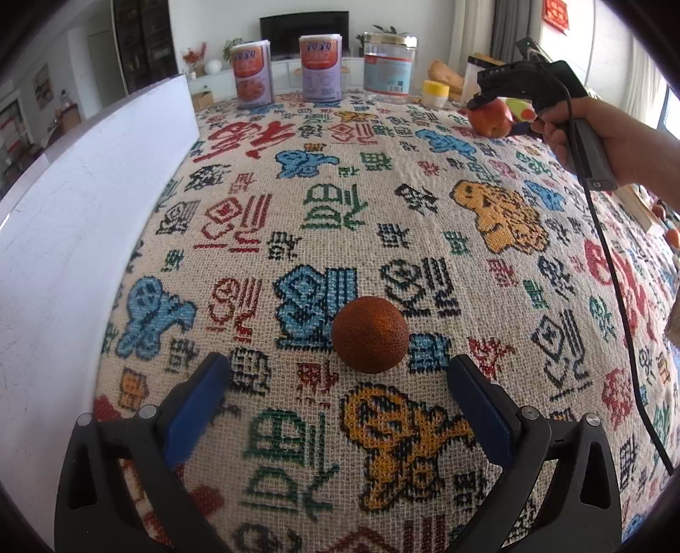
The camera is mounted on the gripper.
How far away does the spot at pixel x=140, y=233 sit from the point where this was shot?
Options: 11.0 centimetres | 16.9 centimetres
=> 16.9 centimetres
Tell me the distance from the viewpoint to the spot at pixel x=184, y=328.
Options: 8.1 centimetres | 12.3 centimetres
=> 12.3 centimetres
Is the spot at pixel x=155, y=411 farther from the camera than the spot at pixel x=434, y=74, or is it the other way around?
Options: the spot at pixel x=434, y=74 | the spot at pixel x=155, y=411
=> the spot at pixel x=434, y=74
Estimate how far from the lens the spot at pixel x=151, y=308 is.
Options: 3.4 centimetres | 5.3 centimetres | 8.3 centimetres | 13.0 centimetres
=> 13.0 centimetres
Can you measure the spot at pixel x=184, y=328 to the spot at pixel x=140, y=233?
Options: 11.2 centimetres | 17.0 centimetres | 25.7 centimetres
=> 11.2 centimetres
